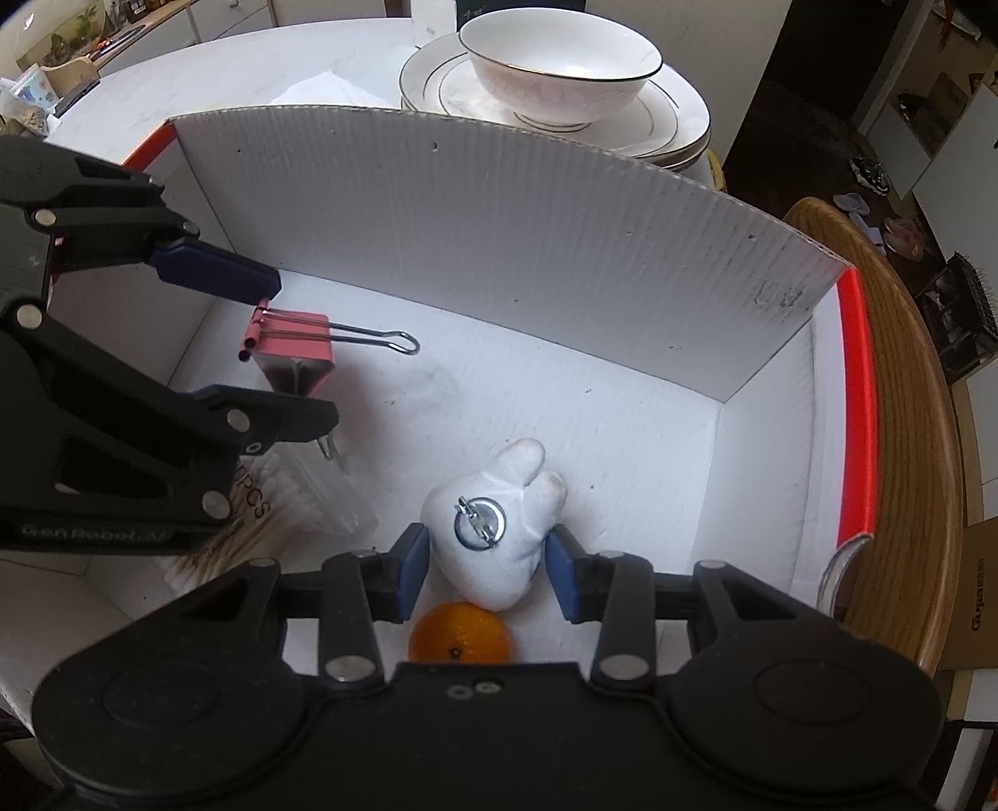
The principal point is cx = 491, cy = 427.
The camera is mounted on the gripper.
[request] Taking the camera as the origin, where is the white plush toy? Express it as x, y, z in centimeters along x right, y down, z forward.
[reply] (0.1, 2.7, 13.6)
